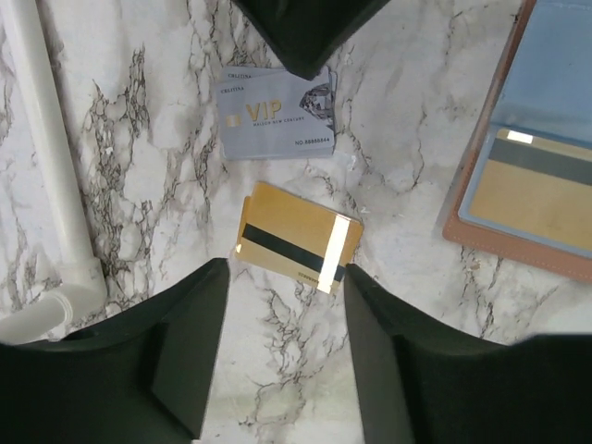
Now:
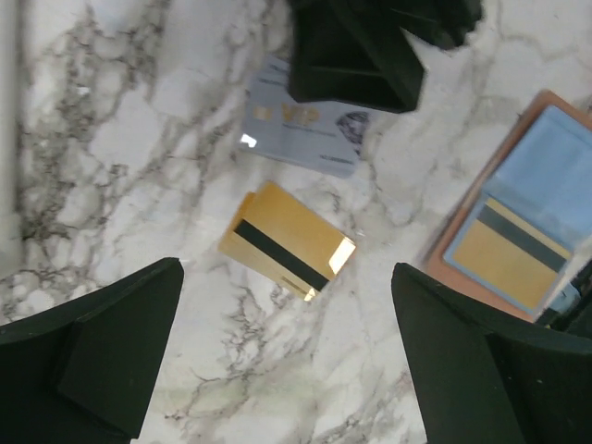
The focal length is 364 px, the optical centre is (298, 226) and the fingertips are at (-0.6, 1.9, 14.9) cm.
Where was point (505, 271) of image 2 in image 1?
[549, 212]
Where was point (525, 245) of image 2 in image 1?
[570, 172]
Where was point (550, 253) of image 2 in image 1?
out of view
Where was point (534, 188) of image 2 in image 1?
[561, 96]
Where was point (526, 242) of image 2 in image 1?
[571, 169]
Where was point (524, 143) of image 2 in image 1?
[523, 46]
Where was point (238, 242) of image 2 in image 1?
[250, 247]
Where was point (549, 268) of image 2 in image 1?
out of view
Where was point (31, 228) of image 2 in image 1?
[106, 267]
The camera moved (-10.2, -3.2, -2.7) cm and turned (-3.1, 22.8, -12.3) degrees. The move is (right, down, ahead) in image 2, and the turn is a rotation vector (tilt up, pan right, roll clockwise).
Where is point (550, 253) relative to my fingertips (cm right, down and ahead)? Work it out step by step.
In image 1: out of view, so can't triangulate
Estimated depth ~ 28.1 cm
Right of the camera ~ 19.8 cm
Down from the camera ~ 2.2 cm
Offset = (right, down, depth) - fingertips = (19.8, 2.2, 28.1) - (-0.6, 1.9, 14.9) = (20.4, 0.3, 13.2) cm
Is that point where the fingertips would close? no
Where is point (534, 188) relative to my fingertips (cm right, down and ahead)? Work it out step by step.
In image 1: (561, 96)
Lens distortion: small
With the camera's turn undone = (561, 96) rotated by (3.1, -22.8, 12.3) degrees = (404, 135)
Shift in x = 404 - 534 = -130 px
Pixels from centre = 404 - 298 = 106 px
Depth = (focal length * move right - pixels from centre * move ahead) / shift = (364 * (-10.2) - 106 * (-2.7)) / (-130) = (-3712.8 - (-286.2)) / (-130) = -3426.6 / (-130) = 26.4 cm
Right of the camera ~ 17.4 cm
Down from the camera ~ -2.8 cm
Offset = (right, down, depth) - fingertips = (17.4, -2.8, 26.4) - (-0.6, 1.9, 14.9) = (18.0, -4.7, 11.5) cm
Is that point where the fingertips would close? no
